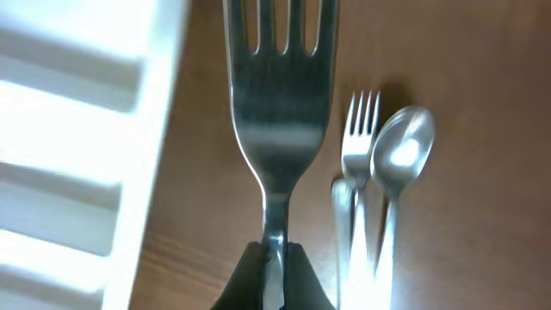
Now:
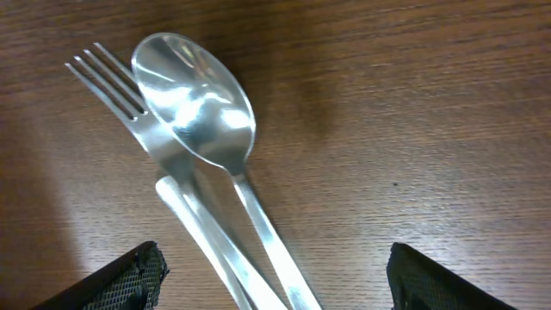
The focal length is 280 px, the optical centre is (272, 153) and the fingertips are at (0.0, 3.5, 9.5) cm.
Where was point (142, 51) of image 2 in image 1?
[405, 116]
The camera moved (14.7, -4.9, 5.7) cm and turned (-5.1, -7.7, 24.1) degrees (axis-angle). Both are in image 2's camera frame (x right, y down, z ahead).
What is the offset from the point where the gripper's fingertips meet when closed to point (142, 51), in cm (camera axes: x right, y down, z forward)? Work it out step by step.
Same point in image 1: (405, 116)
Lens distortion: small
Without the rotation = (405, 116) rotated by (5.1, 7.7, -24.1) degrees = (422, 22)
Disparity in x = 422 - 142 = 280 px
Pixels from centre = 422 - 272 = 150 px
Depth = (focal length * move right - pixels from centre * move ahead) / disparity = (280 * 14.7 - 150 * 5.7) / 280 = (4116 - 855) / 280 = 3261 / 280 = 11.6 cm
Right of the camera = (x - centre x) * depth / focal length = (142 - 272) * 11.6 / 280 = -5.4 cm
Down from the camera = (y - centre y) * depth / focal length = (51 - 153) * 11.6 / 280 = -4.2 cm
Offset = (right, down, depth) - fingertips = (-5.4, -4.2, 11.6) - (0.0, 3.5, 9.5) = (-5.4, -7.7, 2.1) cm
Would closing now pinch that exact spot? no
